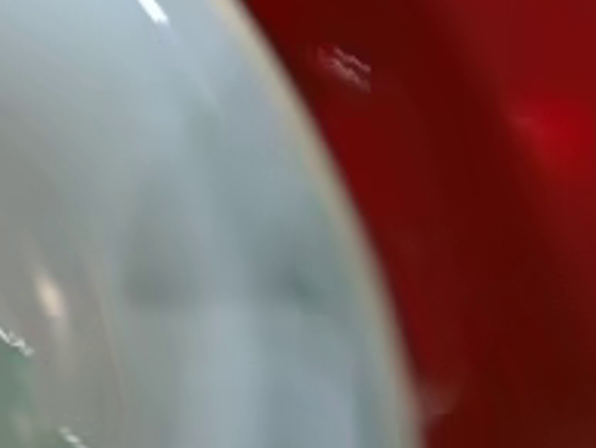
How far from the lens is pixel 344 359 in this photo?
0.106 m

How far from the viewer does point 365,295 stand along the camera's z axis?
10.3cm

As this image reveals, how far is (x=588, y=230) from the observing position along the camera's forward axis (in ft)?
0.329

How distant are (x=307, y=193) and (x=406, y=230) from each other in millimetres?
11

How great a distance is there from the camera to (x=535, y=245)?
0.102 meters

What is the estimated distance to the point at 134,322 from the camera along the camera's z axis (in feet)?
0.359

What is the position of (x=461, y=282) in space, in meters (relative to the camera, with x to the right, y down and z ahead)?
(0.015, 0.006, 0.105)

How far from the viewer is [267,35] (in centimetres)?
9.8

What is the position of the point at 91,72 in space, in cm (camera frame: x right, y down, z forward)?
(-2.1, -1.5, 9.8)

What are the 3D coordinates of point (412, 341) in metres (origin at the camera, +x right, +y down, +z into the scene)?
(0.011, 0.012, 0.109)

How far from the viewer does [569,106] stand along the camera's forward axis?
0.315 feet

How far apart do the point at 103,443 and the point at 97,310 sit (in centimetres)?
1.8

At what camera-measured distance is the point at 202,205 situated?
10.2 cm

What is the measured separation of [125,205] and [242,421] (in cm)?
2.7

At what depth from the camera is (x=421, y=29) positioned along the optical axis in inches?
3.76

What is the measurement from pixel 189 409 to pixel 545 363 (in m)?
0.037
